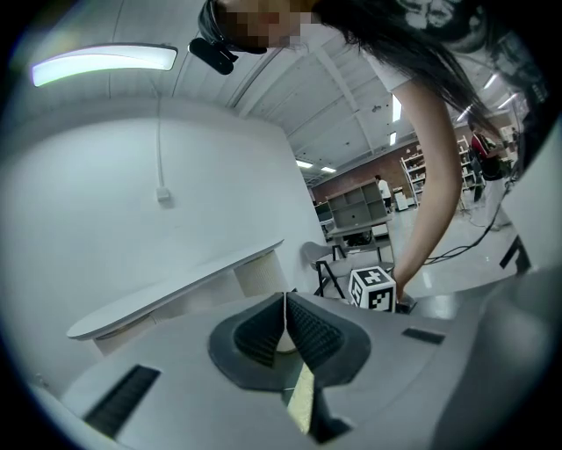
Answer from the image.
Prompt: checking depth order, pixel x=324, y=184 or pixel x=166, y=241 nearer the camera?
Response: pixel x=166, y=241

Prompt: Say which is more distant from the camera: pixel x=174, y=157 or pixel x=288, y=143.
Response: pixel x=288, y=143

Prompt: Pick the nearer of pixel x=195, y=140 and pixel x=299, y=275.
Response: pixel x=195, y=140

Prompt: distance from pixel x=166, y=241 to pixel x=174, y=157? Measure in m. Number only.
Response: 0.72

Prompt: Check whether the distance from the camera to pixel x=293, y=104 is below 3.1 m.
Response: yes

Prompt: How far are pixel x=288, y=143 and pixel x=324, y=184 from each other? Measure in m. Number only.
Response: 3.20

